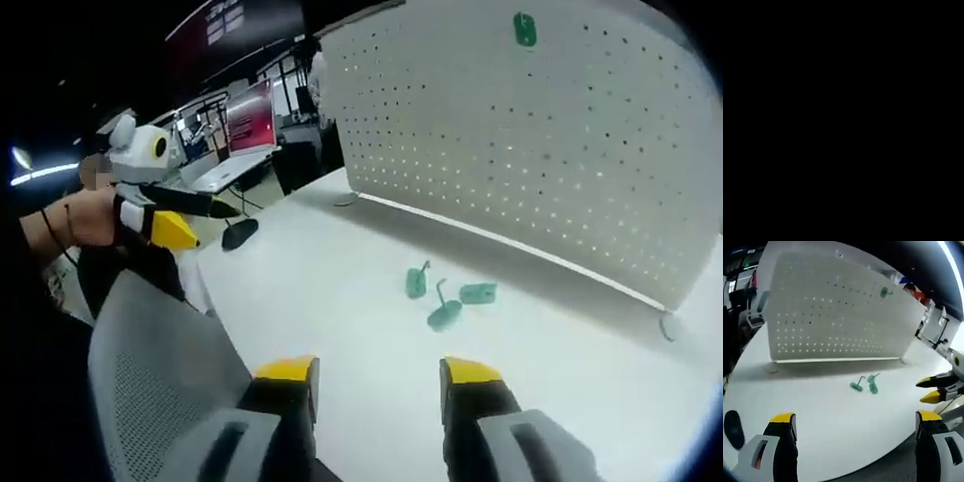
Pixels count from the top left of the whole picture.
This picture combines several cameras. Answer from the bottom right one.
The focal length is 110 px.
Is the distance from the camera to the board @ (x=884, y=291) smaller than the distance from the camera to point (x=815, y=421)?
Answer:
No
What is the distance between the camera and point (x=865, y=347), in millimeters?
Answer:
459 mm
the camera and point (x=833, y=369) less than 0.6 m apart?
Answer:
Yes
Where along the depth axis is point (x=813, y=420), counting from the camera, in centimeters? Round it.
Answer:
23 cm
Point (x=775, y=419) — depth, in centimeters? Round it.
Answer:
8 cm
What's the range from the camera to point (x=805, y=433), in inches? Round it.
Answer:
8 in
